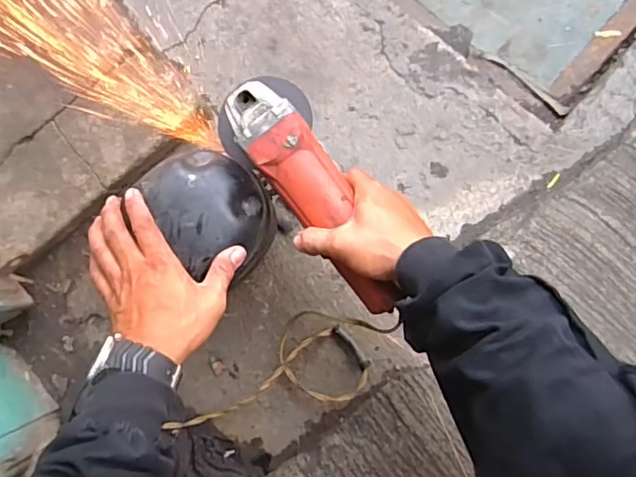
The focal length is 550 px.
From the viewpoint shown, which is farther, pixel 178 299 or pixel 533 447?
pixel 178 299

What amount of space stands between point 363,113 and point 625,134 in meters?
0.40

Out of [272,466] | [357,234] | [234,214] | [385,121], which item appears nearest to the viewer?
[357,234]

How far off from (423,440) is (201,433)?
26.4 cm

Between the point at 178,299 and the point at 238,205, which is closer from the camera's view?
the point at 178,299

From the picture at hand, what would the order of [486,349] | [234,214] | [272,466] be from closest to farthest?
[486,349] < [234,214] < [272,466]

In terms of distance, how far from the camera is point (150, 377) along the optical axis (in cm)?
45.2

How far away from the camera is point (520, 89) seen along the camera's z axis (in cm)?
90.9

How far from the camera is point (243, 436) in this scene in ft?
2.28

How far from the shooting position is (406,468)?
0.65m

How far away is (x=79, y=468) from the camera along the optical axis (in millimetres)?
385

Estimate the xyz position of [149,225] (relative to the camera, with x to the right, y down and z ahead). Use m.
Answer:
(-0.159, -0.013, 0.521)

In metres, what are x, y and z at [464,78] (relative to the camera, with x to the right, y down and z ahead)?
(0.234, -0.257, 0.866)

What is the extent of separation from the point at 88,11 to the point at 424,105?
499mm

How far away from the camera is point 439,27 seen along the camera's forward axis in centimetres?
91.6

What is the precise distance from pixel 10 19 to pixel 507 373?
0.64m

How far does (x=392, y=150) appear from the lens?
85.4cm

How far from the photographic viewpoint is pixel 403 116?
856mm

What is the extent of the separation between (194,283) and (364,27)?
566mm

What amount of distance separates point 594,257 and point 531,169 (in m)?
0.16

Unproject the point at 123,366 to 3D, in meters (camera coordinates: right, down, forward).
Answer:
(-0.156, 0.101, 0.451)

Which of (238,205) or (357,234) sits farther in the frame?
(238,205)

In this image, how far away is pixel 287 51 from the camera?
0.88 metres
